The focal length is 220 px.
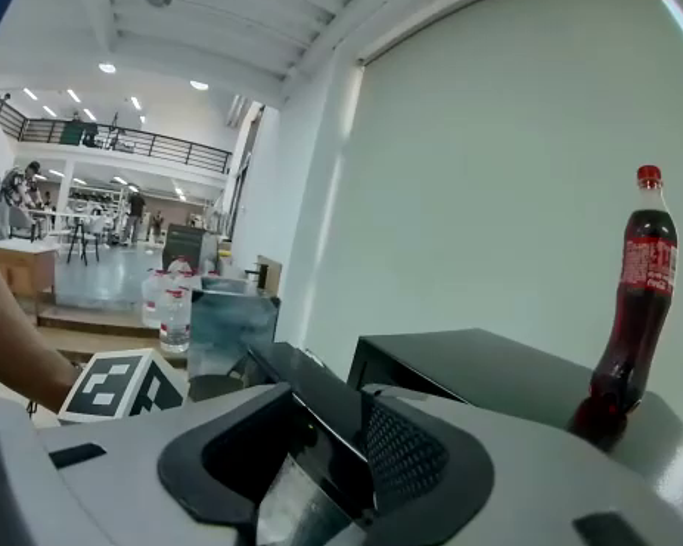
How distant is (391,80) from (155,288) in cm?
222.9

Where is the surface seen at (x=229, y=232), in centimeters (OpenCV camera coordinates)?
(-261.0, -96.2, 480.2)

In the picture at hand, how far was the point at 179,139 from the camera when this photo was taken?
4.563m

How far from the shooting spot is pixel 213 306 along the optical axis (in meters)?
1.096

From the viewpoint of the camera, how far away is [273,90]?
1.991m

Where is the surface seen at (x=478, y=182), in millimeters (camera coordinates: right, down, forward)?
(464, -305, 664)

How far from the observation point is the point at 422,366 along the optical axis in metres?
0.181

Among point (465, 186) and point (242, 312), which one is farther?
point (242, 312)

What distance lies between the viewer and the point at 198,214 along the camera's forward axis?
5212mm

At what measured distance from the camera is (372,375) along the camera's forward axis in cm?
20.4

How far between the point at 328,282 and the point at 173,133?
6519 mm

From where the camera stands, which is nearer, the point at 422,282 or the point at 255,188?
the point at 422,282

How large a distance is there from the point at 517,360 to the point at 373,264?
806 mm

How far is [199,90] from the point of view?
426.3 cm

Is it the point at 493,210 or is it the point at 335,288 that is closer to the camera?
the point at 493,210

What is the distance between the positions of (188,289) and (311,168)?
1.295m

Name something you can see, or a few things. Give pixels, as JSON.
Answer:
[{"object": "bottle", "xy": [632, 295]}]

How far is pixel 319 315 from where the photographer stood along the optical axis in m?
1.357
